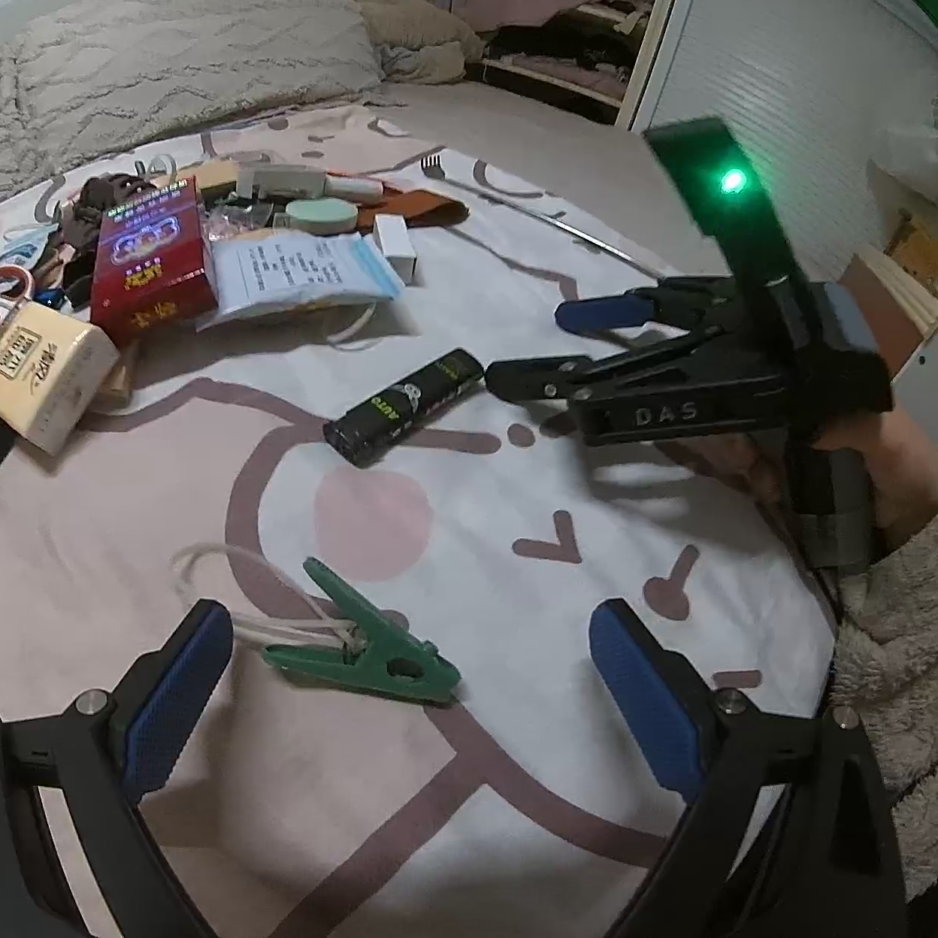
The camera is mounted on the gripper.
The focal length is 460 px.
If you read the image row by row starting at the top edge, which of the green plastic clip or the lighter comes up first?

the lighter

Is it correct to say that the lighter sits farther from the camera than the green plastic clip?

yes

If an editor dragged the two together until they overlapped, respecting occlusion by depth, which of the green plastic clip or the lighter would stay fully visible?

the green plastic clip

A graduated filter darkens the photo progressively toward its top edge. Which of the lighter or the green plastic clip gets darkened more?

the lighter

